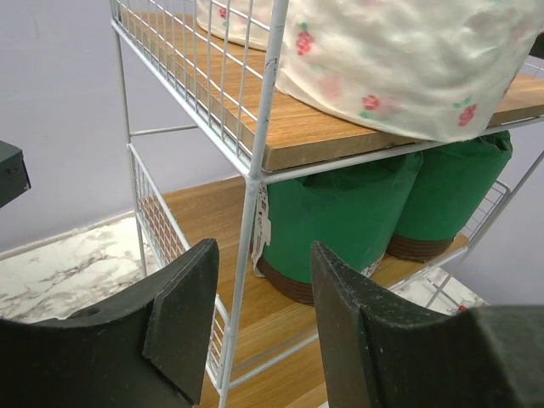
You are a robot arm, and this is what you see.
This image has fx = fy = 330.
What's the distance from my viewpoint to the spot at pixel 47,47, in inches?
I'd say 17.4 in.
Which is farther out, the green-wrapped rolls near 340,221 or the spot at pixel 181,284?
The green-wrapped rolls near 340,221 is deeper.
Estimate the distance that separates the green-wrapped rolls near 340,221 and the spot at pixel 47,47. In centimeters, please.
Somewhere around 47.5 cm.
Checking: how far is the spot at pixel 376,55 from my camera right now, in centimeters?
Roughly 11.3 cm from the viewpoint.
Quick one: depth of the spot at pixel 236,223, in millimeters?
323 mm or so.
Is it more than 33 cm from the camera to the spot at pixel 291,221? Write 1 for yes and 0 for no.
0
